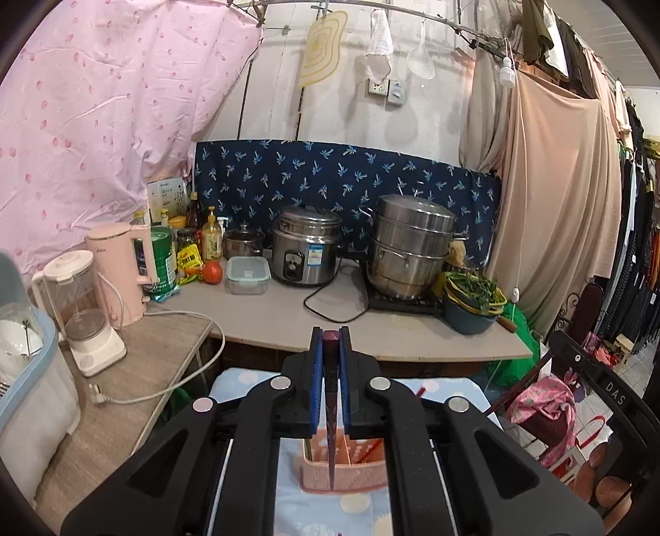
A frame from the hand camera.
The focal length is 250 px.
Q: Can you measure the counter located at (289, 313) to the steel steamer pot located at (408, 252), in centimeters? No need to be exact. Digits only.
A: 41
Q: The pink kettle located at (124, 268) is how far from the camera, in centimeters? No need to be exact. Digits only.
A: 47
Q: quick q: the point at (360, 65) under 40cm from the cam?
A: no
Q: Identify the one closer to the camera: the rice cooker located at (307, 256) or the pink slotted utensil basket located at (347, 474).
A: pink slotted utensil basket
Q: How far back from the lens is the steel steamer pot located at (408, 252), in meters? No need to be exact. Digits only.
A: 0.76
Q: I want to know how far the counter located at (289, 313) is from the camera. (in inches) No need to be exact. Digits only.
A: 29
